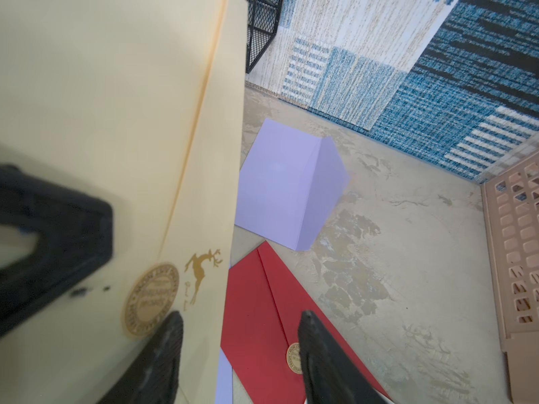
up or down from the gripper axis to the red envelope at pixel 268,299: down
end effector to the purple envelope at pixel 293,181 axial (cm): 27.3
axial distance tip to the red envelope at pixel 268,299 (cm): 12.5
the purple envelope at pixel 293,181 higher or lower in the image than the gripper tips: higher
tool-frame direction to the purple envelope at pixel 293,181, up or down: down
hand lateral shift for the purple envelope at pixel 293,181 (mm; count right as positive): 80
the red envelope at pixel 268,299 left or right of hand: right
